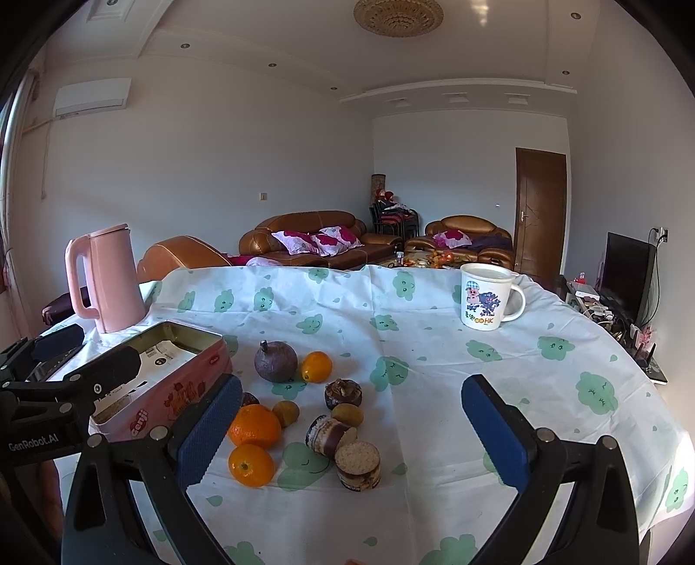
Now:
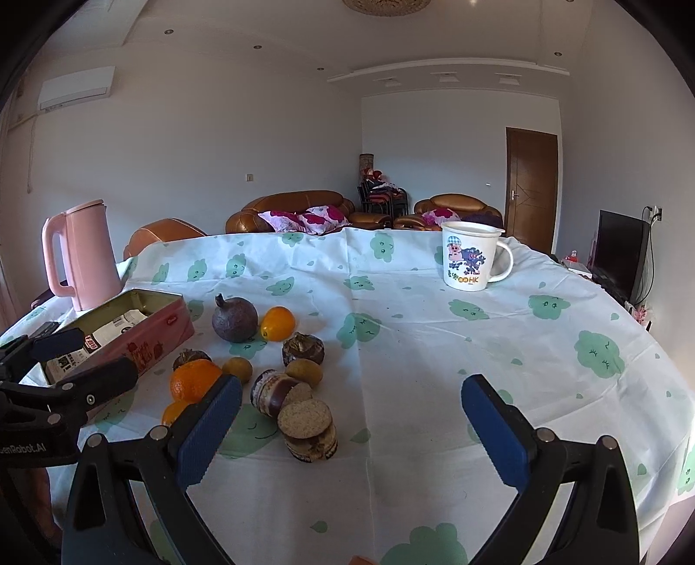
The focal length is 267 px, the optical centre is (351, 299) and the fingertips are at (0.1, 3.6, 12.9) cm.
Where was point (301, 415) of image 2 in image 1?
[354, 456]
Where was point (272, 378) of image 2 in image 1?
[325, 424]
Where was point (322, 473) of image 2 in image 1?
[369, 499]
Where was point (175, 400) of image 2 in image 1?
[236, 444]
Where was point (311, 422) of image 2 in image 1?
[364, 461]
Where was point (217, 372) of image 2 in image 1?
[271, 417]
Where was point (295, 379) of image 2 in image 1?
[343, 423]
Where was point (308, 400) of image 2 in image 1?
[357, 441]
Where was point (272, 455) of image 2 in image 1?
[325, 487]
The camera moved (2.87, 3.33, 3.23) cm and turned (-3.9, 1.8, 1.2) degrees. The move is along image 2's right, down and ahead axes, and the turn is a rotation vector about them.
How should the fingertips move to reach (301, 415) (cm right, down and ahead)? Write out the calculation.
Same point in image 1: (354, 456)
Lens distortion: too large to triangulate
Depth ≈ 14.6 cm
Right of the camera ≈ -3.0 cm
Down from the camera ≈ 6.9 cm
From the fingertips = (right, down, depth) - fingertips = (-3.0, 6.9, 14.6) - (0.1, 3.6, 12.9) = (-3.1, 3.3, 1.7) cm
Between the fingers? no
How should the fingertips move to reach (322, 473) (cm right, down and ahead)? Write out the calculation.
Same point in image 1: (369, 499)
Lens distortion: too large to triangulate
Depth ≈ 13.4 cm
Right of the camera ≈ -1.7 cm
Down from the camera ≈ 10.3 cm
From the fingertips = (right, down, depth) - fingertips = (-1.7, 10.3, 13.4) - (0.1, 3.6, 12.9) = (-1.8, 6.7, 0.5) cm
Between the fingers? no
